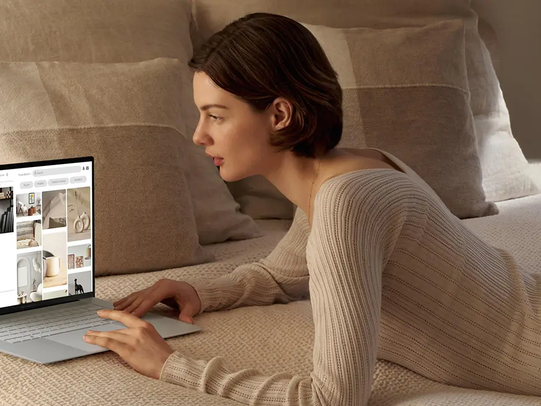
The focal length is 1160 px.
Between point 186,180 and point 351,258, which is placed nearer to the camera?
point 351,258

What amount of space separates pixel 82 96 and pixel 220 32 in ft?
2.03

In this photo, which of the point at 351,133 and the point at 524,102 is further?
the point at 524,102

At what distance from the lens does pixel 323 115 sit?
4.55 ft

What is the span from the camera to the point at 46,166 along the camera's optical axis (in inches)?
63.5

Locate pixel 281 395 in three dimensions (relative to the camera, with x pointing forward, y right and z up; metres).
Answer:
(1.26, 0.01, -0.21)

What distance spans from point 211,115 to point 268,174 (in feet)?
0.36

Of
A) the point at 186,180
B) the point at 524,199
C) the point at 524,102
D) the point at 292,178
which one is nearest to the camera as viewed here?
the point at 292,178

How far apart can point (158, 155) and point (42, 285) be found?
15.3 inches

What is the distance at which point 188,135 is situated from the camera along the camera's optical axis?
218cm

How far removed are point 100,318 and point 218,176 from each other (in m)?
0.67

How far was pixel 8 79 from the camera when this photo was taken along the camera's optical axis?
1922 mm

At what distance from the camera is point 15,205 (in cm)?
158

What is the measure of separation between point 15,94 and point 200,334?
22.7 inches

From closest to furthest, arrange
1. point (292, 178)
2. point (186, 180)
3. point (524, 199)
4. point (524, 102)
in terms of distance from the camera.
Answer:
point (292, 178) → point (186, 180) → point (524, 199) → point (524, 102)

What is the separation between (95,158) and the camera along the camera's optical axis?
1915 mm

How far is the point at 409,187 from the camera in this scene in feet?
4.40

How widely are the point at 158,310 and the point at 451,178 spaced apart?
0.84 m

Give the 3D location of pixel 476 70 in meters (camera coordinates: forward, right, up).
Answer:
(2.60, 0.46, 0.30)

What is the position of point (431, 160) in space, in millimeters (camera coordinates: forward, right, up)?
(2307, 321, 85)

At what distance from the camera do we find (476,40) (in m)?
2.62

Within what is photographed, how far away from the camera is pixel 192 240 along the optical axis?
199cm

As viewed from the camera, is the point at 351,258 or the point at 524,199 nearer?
the point at 351,258
